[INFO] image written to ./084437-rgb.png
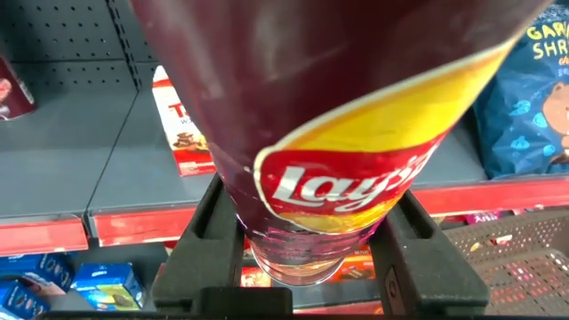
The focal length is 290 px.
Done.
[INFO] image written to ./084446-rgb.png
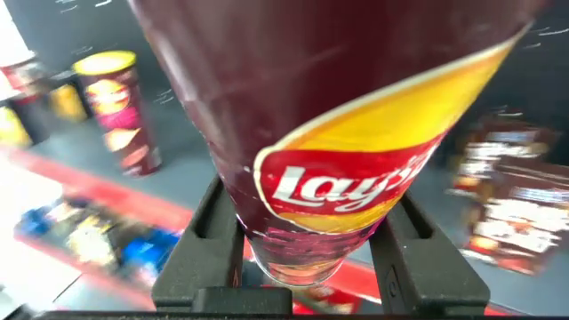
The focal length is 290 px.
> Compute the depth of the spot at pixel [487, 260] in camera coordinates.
~394 millimeters
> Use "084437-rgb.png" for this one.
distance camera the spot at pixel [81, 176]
~399 millimeters
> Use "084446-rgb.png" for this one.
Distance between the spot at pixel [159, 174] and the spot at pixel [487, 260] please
~545 millimeters
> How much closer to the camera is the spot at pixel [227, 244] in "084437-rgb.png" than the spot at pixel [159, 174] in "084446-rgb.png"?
465 millimeters
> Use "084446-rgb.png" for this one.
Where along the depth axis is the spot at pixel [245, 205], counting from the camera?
~70 millimeters
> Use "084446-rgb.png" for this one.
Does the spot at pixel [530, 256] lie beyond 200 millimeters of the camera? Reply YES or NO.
YES
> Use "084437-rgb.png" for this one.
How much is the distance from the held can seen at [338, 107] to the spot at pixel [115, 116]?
~533 millimeters
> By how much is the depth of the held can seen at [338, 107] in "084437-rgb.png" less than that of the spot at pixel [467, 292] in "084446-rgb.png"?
27 millimeters
